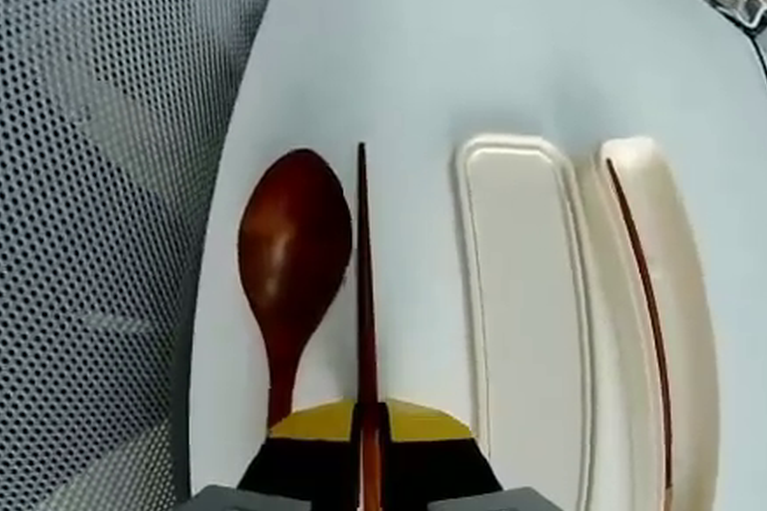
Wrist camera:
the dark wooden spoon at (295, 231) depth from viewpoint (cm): 13
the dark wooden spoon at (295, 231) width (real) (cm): 3
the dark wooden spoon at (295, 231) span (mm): 82
